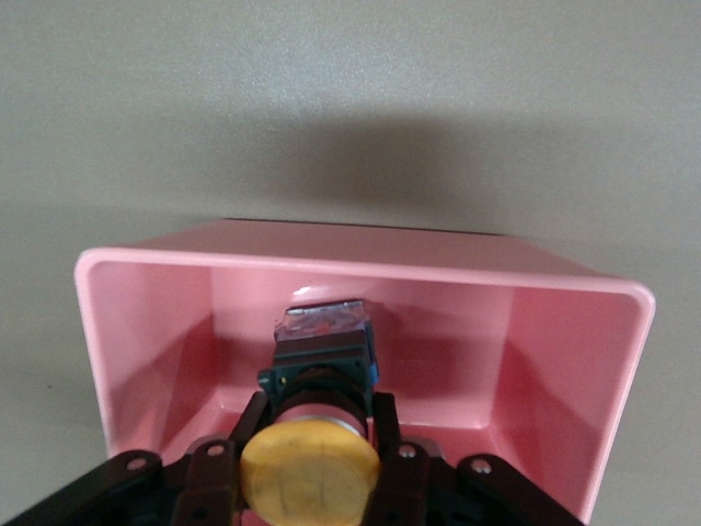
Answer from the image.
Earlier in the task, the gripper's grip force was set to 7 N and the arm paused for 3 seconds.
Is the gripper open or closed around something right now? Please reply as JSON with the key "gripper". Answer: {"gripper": "closed"}
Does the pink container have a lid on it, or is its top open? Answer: The pink container's top is open, with no lid on it.
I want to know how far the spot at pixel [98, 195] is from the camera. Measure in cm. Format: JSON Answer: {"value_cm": 17.5}
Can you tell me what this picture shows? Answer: A black gripper is at an open pink bin on a grey surface, with a round yellow-topped object between its fingers and a dark blocky piece with a clear end beyond it.
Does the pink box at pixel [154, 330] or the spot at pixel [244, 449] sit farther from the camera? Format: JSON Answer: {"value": "pink box at pixel [154, 330]"}
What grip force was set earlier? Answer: The grip force was set to 7 N.
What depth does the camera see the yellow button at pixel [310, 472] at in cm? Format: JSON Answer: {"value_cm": 10.8}
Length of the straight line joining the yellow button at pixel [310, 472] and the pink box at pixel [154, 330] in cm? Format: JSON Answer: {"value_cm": 6.9}
